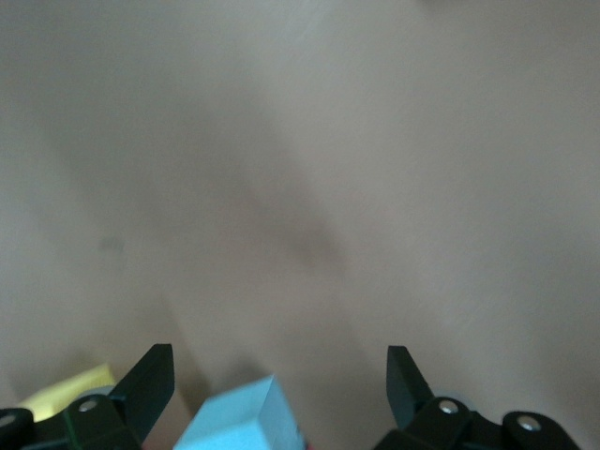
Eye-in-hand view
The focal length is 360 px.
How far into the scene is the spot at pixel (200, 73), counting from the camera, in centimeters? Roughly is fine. 26 cm
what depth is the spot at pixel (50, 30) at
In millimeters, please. 271 mm
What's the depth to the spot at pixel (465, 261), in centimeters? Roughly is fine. 25 cm
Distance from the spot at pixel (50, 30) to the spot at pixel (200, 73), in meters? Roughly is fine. 0.12 m
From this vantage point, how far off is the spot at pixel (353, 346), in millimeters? 264 mm
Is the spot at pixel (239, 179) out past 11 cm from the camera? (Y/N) Y
